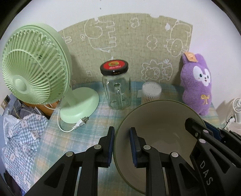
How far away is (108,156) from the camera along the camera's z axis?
72 millimetres

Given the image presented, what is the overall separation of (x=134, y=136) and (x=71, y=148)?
0.715ft

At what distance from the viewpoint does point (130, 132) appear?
10.8 cm

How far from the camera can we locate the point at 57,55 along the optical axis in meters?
0.105

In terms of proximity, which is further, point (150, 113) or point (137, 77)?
point (137, 77)

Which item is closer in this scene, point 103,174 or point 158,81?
point 103,174

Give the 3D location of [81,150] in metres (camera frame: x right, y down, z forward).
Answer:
(-0.108, 0.124, 0.214)

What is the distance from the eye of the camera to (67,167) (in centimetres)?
4.8

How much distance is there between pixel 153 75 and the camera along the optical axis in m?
0.333

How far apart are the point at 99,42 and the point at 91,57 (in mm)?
73

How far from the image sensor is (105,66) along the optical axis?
0.212m

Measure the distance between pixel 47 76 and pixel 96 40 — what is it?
0.223m

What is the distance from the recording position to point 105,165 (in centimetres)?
6.5

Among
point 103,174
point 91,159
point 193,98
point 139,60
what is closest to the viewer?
point 91,159

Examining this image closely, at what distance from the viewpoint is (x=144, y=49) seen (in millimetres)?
263

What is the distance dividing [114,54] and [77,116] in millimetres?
241

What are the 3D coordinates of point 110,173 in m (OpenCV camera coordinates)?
(-0.025, 0.162, 0.173)
